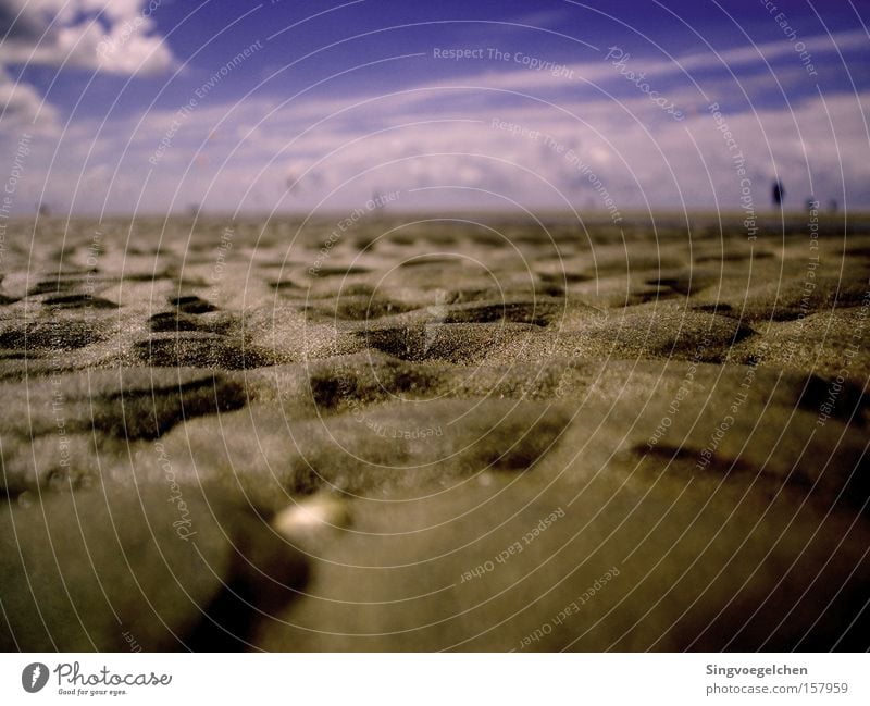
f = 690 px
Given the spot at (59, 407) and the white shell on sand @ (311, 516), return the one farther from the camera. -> spot at (59, 407)
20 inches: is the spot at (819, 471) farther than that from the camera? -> No.
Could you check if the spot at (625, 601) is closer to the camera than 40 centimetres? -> Yes.
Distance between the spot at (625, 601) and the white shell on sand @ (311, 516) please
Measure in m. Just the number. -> 0.090
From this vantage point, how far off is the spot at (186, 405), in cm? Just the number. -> 23.9
